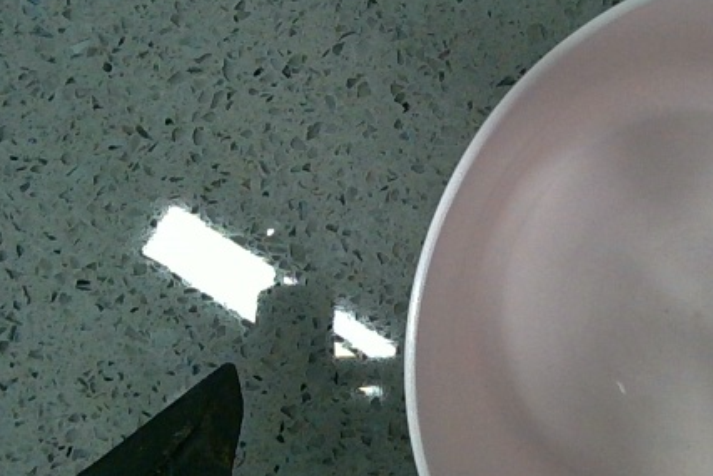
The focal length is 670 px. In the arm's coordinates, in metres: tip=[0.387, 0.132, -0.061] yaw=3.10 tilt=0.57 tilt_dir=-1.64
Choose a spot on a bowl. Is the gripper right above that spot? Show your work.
Bowl: pixel (682, 241)
Going straight down, the gripper lands at: (483, 352)
Gap right in the image ≈ 0.041 m
Gap up in the image ≈ 0.024 m
Image right, in the arm's axes = (cos(yaw), sin(yaw)) = (cos(3.10), sin(3.10)) = (-0.999, 0.042)
Image up, in the arm's axes = (-sin(yaw), cos(yaw)) = (-0.042, -0.999)
Move = gap right × image right + gap up × image up = 0.041 × (-0.999, 0.042) + 0.024 × (-0.042, -0.999) = (-0.042, -0.022) m
Goal = tip + move = (0.387, 0.132) + (-0.042, -0.022) = (0.345, 0.110) m
Distance to move = √((-0.042)² + (-0.022)²) = 0.047 m
Lined up (within 0.02 m)? 0.047 ≥ 0.02, so no
